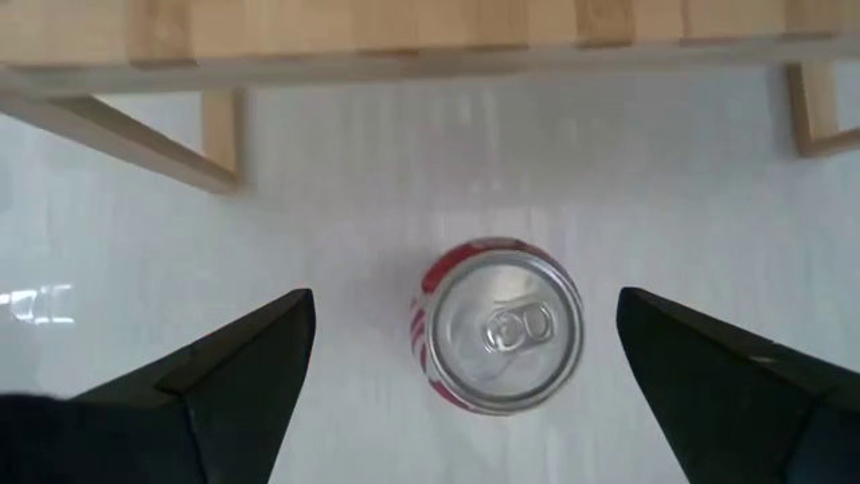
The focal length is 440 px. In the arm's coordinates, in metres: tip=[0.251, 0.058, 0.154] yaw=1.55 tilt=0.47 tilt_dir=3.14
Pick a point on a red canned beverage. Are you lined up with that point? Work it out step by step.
Red canned beverage: at (497, 304)
Spot straight below the gripper: (461, 308)
Gap right in the picture ≈ 0.013 m
Gap up in the picture ≈ 0.001 m
Picture right, in the arm's axes = (cos(yaw), sin(yaw)) = (cos(1.55), sin(1.55)) = (0.021, 1.000)
Picture up, in the arm's axes = (-sin(yaw), cos(yaw)) = (-1.000, 0.021)
Move = gap right × picture right + gap up × picture up = 0.013 × (0.021, 1.000) + 0.001 × (-1.000, 0.021) = (-0.001, 0.013) m
Goal = tip + move = (0.251, 0.058) + (-0.001, 0.013) = (0.250, 0.071) m
Length of the move = √((-0.001)² + 0.013²) = 0.013 m
Lined up (within 0.02 m)? 0.013 < 0.02, so yes
